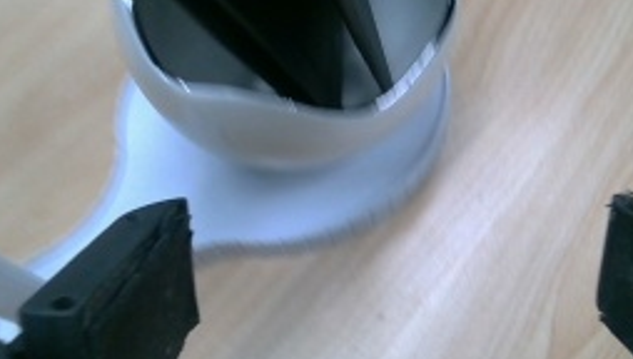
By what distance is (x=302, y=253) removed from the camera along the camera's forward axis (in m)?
0.24

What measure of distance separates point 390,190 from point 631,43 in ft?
0.49

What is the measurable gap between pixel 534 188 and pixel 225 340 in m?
0.15

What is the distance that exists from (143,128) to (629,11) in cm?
26.0

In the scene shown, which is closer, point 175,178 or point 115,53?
point 175,178

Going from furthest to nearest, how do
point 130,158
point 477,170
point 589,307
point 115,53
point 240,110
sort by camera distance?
point 115,53 → point 130,158 → point 477,170 → point 589,307 → point 240,110

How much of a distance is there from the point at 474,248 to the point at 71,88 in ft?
0.79

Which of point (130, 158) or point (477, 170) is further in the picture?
point (130, 158)

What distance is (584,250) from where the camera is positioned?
0.22 meters

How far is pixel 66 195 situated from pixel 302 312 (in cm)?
14.0

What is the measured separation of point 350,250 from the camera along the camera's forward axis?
238 millimetres

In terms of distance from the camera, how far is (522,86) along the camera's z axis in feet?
0.87

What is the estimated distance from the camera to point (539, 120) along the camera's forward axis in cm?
25.5

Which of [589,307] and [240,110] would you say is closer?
[240,110]

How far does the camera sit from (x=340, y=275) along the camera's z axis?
0.764 ft

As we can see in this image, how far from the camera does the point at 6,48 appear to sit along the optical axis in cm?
34.4

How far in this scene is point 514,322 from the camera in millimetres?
211

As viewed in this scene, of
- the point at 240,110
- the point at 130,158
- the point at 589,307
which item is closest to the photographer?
the point at 240,110

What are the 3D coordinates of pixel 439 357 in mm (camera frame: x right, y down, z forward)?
(49, 70, 209)

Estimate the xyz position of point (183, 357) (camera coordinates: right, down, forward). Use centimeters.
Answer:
(-5.6, 7.5, 22.7)

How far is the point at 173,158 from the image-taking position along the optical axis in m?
0.27

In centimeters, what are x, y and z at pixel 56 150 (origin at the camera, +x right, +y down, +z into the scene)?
(-13.9, -1.5, 29.5)

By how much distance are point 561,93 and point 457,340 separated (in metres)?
0.13
